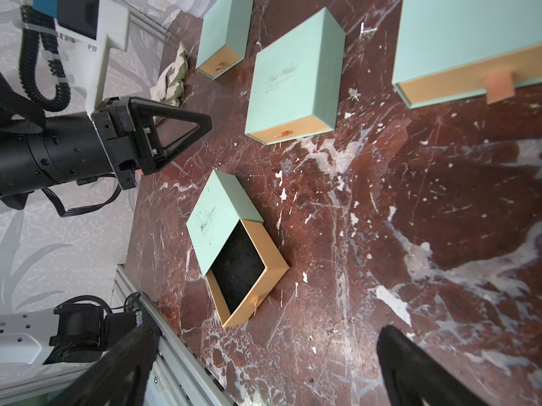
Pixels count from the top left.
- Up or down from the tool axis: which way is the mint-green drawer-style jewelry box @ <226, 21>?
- up
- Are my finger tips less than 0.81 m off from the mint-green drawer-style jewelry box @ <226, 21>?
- yes
